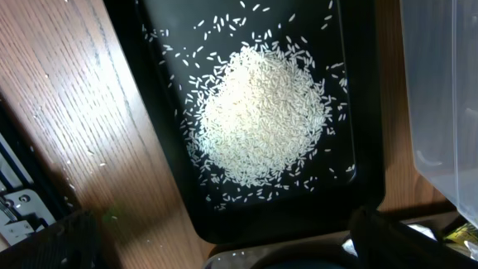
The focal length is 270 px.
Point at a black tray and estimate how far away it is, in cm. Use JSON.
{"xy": [305, 213], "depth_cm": 29.7}
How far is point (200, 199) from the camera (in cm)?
30.0
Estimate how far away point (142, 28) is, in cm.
23.3
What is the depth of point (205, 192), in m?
0.299
